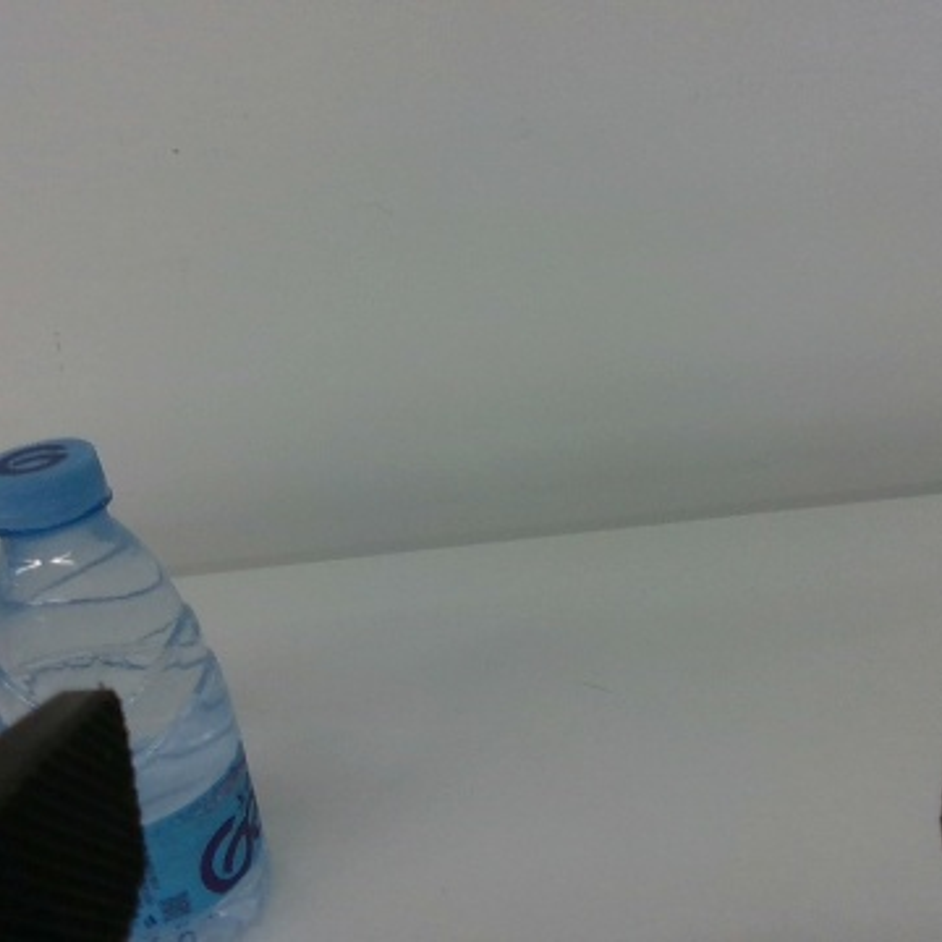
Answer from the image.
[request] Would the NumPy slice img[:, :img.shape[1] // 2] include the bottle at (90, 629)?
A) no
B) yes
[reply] B) yes
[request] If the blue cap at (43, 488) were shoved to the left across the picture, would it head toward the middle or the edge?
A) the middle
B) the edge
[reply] B) the edge
